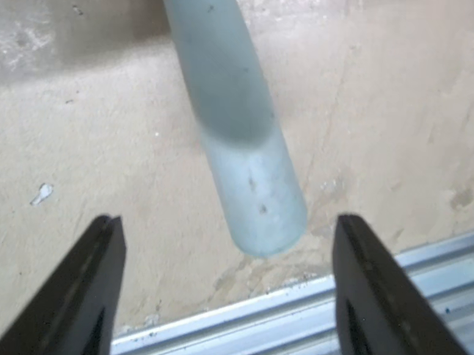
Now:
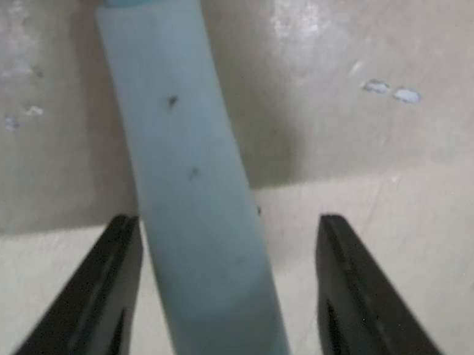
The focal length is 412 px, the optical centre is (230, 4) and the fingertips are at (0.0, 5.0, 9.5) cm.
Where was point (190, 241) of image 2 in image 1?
[212, 55]
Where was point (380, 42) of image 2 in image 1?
out of view
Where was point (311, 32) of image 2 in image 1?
out of view
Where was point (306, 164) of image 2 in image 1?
[289, 36]
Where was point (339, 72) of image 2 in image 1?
out of view
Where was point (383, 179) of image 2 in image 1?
[348, 46]
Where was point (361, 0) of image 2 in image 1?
out of view
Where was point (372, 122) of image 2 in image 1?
out of view
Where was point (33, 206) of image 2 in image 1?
[95, 78]
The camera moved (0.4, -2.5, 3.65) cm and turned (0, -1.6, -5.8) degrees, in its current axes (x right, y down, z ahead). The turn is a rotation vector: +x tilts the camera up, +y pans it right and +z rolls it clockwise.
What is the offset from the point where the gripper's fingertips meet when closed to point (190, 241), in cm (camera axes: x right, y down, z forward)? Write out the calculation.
In image 1: (212, 55)
Lens distortion: small
With the camera's turn undone = (212, 55) rotated by (0, 1.6, 5.8) degrees = (218, 53)
Disparity in y = 53 − 241 = -188 px
Pixels from centre = 53 − 4 = 49 px
Depth = (focal length × move down − pixels from centre × move ahead) ÷ disparity = (412 × (-2.5) − 49 × 3.65) ÷ (-188) = (-1030 − 178.85) ÷ (-188) = -1208.85 ÷ (-188) = 6.4 cm
Right of the camera ≈ -0.6 cm
Down from the camera ≈ 3.5 cm
Offset = (right, down, depth) − fingertips = (-0.6, 3.5, 6.4) − (0.0, 5.0, 9.5) = (-0.6, -1.5, -3.1) cm
If I closed now, would that point be between the fingertips? no
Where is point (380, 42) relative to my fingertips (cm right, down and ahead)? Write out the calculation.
In image 1: out of view, so can't triangulate
Depth ≈ 9.2 cm
Right of the camera = (x − centre x) × depth ÷ focal length = (380 − 230) × 9.2 ÷ 412 = 3.3 cm
Down from the camera = (y − centre y) × depth ÷ focal length = (42 − 4) × 9.2 ÷ 412 = 0.8 cm
Offset = (right, down, depth) − fingertips = (3.3, 0.8, 9.2) − (0.0, 5.0, 9.5) = (3.3, -4.2, -0.3) cm
If I closed now, would that point be between the fingertips? no
